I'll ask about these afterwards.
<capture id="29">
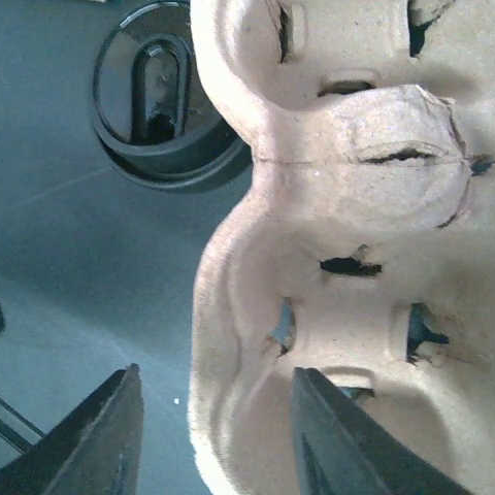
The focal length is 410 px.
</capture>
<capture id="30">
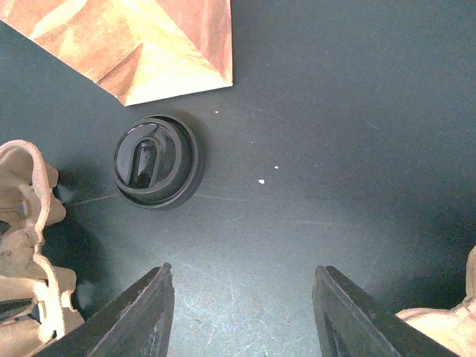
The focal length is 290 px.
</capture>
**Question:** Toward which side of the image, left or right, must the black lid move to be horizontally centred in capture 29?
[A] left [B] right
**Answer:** [B]

